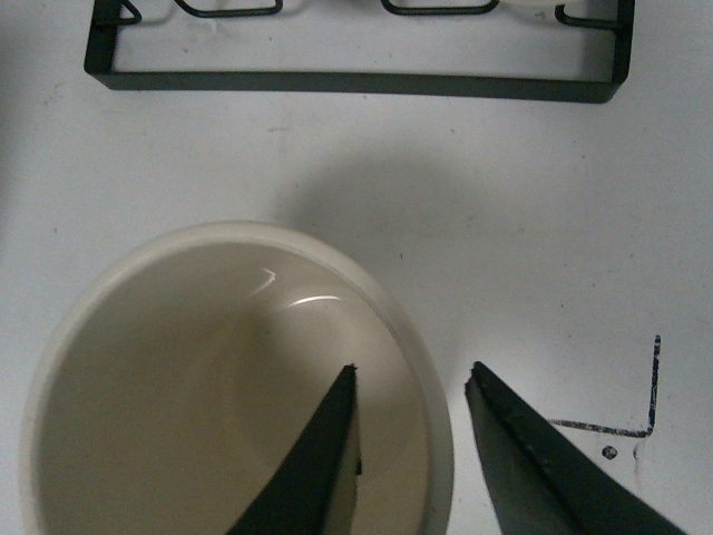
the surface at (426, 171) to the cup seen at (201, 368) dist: 113 mm.
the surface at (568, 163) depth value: 170 mm.
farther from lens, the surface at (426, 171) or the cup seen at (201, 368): The surface at (426, 171).
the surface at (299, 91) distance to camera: 194 mm.
